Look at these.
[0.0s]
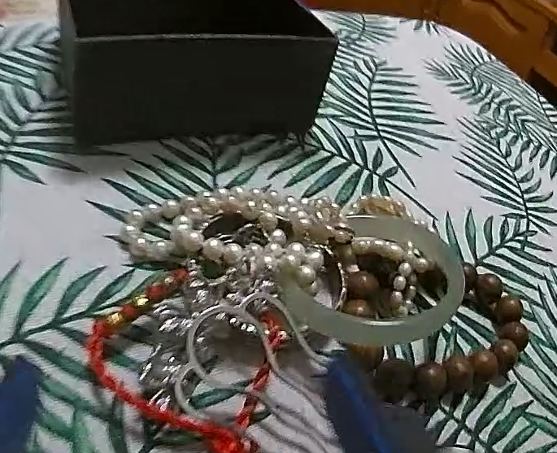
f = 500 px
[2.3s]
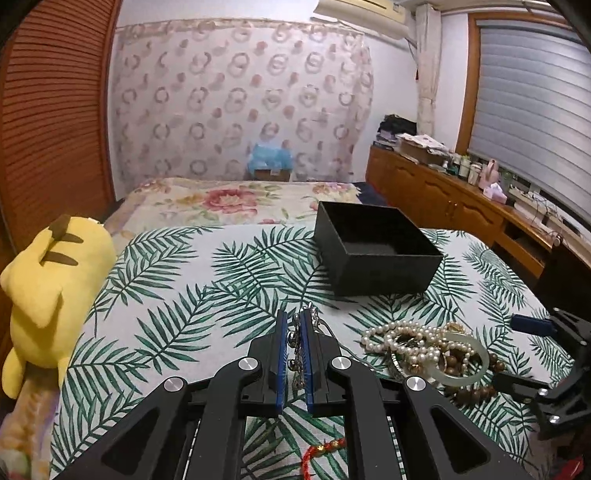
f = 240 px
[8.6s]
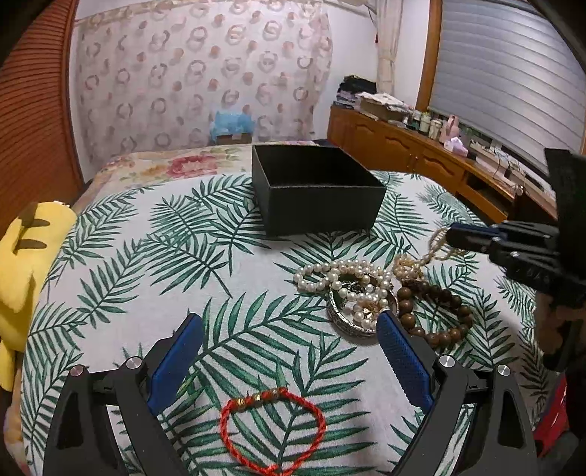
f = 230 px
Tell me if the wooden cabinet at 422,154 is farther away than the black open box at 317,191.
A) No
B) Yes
B) Yes
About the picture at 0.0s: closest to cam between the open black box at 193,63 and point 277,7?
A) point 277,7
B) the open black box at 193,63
B) the open black box at 193,63
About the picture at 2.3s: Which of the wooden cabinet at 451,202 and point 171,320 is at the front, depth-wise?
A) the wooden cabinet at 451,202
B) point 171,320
B) point 171,320
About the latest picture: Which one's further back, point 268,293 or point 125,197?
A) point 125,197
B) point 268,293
A) point 125,197
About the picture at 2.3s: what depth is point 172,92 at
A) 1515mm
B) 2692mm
A) 1515mm
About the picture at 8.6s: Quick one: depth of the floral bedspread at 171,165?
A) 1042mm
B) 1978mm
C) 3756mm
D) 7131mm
A) 1042mm
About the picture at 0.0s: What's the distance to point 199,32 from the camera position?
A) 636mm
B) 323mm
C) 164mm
B) 323mm
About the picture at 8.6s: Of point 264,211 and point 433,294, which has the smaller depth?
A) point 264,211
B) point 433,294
B) point 433,294
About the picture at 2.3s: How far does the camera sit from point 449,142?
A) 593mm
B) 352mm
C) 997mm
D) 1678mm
D) 1678mm
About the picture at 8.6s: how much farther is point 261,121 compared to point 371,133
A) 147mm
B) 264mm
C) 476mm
B) 264mm
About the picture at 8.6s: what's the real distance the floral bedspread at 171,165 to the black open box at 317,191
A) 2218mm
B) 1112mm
B) 1112mm
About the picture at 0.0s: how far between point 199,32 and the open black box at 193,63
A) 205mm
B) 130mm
B) 130mm
